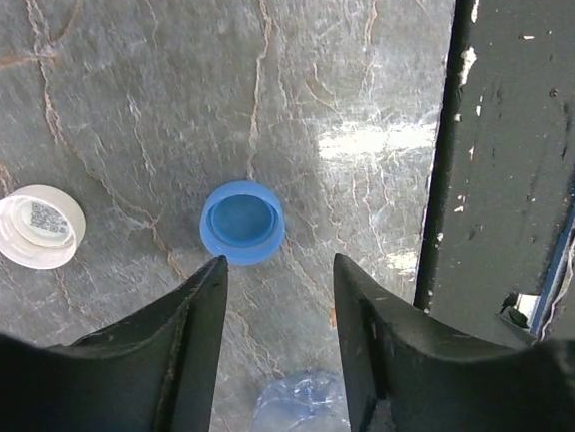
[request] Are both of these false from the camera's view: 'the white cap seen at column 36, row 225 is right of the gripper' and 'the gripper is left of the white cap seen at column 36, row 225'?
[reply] yes
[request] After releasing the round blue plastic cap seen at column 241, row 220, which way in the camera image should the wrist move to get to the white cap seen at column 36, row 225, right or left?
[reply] left
